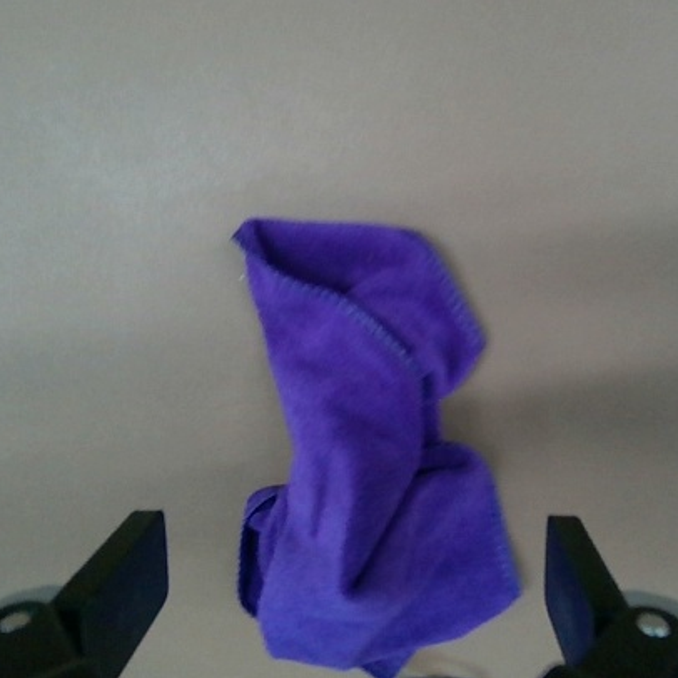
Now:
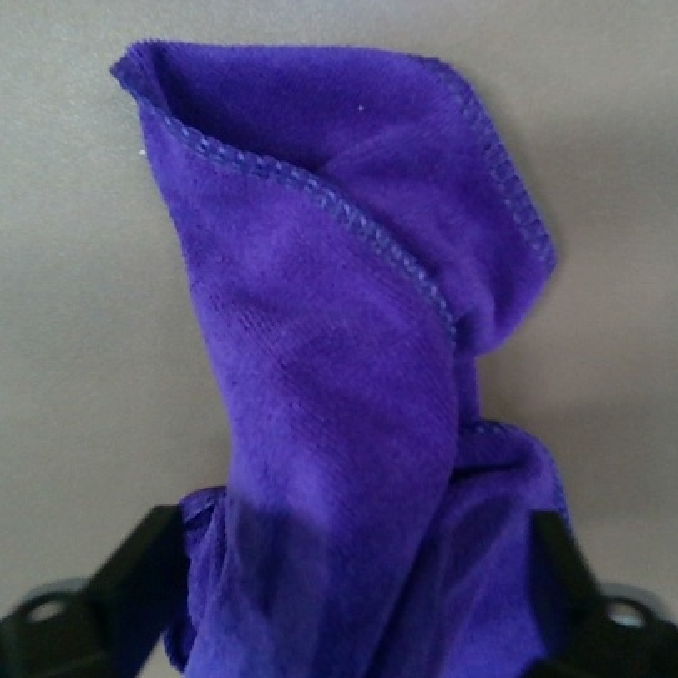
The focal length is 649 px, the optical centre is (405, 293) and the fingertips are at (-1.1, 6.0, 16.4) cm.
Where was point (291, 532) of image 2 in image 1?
[330, 490]
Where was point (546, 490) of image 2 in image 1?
[481, 480]
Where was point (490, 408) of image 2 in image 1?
[447, 433]
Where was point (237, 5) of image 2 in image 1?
[301, 198]
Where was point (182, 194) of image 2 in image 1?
[268, 304]
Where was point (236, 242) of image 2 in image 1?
[298, 332]
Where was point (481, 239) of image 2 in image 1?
[439, 331]
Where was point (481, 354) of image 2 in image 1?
[438, 399]
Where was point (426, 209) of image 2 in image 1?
[407, 314]
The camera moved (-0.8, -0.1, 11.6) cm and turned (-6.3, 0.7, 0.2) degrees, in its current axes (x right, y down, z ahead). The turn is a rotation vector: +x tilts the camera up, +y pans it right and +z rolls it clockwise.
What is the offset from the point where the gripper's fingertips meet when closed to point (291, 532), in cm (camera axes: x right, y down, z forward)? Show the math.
Same point in image 1: (330, 490)
Lens distortion: small
Without the rotation = (330, 490) rotated by (6.3, -0.7, -0.2) degrees = (325, 415)
Shift in y = 415 − 532 = -117 px
Pixels from centre = 415 − 293 = 122 px
Depth = (focal length × move down − pixels from centre × move ahead) ÷ shift = (649 × (-0.1) − 122 × 11.6) ÷ (-117) = (-64.9 − 1415.2) ÷ (-117) = -1480.1 ÷ (-117) = 12.7 cm
Right of the camera = (x − centre x) × depth ÷ focal length = (291 − 405) × 12.7 ÷ 649 = -2.2 cm
Down from the camera = (y − centre y) × depth ÷ focal length = (532 − 293) × 12.7 ÷ 649 = 4.7 cm
Offset = (right, down, depth) − fingertips = (-2.2, 4.7, 12.7) − (-1.1, 6.0, 16.4) = (-1.1, -1.3, -3.7) cm
Between the fingers? maybe
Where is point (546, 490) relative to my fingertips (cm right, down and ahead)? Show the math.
Same point in image 1: (481, 480)
Lens distortion: small
Without the rotation = (481, 480) rotated by (6.3, -0.7, -0.2) degrees = (472, 404)
Shift in y = 404 − 490 = -86 px
Pixels from centre = 404 − 293 = 111 px
Depth = (focal length × move down − pixels from centre × move ahead) ÷ shift = (649 × (-0.1) − 111 × 11.6) ÷ (-86) = (-64.9 − 1287.6) ÷ (-86) = -1352.5 ÷ (-86) = 15.7 cm
Right of the camera = (x − centre x) × depth ÷ focal length = (546 − 405) × 15.7 ÷ 649 = 3.4 cm
Down from the camera = (y − centre y) × depth ÷ focal length = (490 − 293) × 15.7 ÷ 649 = 4.8 cm
Offset = (right, down, depth) − fingertips = (3.4, 4.8, 15.7) − (-1.1, 6.0, 16.4) = (4.5, -1.2, -0.7) cm
Between the fingers? maybe
